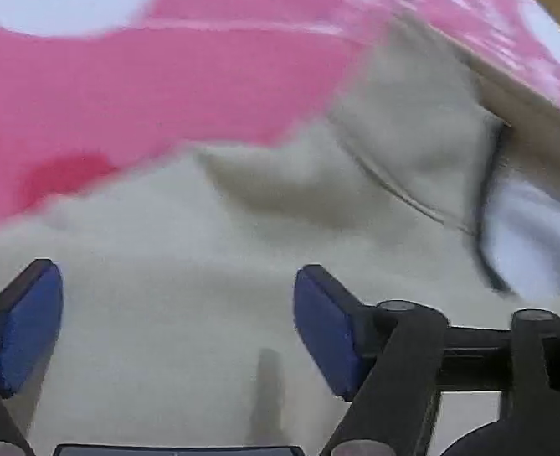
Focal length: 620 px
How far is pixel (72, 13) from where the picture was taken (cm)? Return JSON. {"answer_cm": 29.6}
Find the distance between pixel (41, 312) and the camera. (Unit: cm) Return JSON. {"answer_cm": 12.0}
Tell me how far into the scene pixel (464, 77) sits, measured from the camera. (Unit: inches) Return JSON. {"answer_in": 10.5}
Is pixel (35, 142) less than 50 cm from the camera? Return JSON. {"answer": true}
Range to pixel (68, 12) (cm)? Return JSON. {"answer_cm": 29.4}
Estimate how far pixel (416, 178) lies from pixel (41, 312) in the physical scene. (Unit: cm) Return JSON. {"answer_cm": 17.7}
